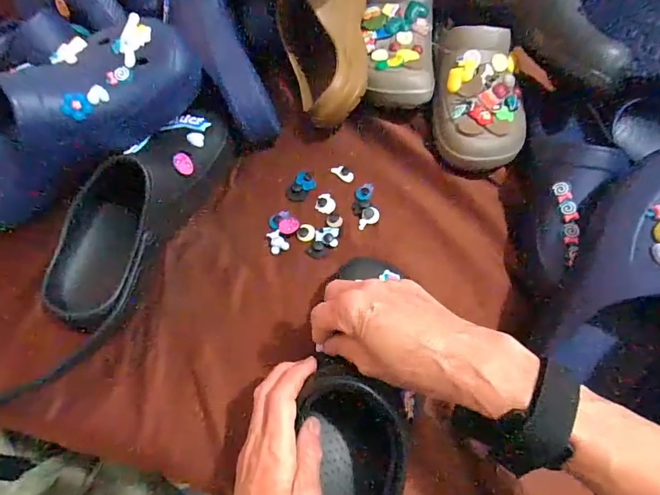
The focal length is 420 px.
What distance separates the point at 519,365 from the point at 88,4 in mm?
666

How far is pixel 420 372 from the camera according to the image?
0.259m

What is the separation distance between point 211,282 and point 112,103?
20.6cm

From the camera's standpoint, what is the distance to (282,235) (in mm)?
476

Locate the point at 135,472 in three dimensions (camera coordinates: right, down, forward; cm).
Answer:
(-35.5, 41.0, 76.9)

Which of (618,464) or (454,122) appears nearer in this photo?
(618,464)

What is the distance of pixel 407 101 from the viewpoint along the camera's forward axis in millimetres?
525

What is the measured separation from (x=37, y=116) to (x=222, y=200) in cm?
19.3

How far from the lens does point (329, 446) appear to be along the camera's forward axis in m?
0.363

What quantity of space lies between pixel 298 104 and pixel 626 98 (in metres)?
0.398

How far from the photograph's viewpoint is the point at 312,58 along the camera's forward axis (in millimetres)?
551

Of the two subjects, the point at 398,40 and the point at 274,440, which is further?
the point at 398,40

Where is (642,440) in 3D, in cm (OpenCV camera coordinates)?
(16.6, 10.2, 22.4)

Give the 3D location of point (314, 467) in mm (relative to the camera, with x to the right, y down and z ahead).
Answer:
(-11, 158, 302)

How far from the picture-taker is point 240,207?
1.634 ft

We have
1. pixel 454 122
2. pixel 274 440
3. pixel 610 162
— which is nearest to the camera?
pixel 274 440

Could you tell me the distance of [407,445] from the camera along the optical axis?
372 millimetres

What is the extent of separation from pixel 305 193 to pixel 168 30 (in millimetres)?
227

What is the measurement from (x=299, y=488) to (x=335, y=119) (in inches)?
15.26

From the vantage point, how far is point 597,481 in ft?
0.712

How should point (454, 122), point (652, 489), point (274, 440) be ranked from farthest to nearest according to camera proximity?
point (454, 122)
point (274, 440)
point (652, 489)

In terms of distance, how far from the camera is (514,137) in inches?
19.51

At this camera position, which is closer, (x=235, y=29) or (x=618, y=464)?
(x=618, y=464)
